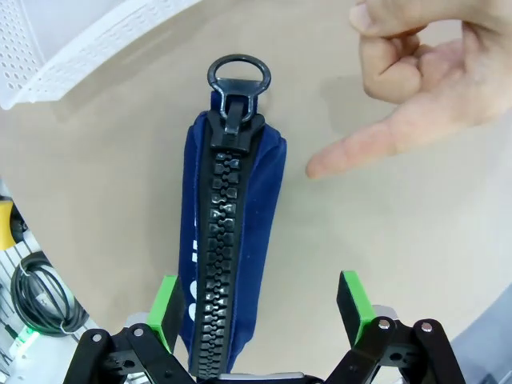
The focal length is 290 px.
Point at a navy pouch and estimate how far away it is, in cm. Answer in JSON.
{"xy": [235, 154], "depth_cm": 15.7}
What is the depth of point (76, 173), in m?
0.232
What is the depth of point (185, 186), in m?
0.232
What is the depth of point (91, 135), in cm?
22.7
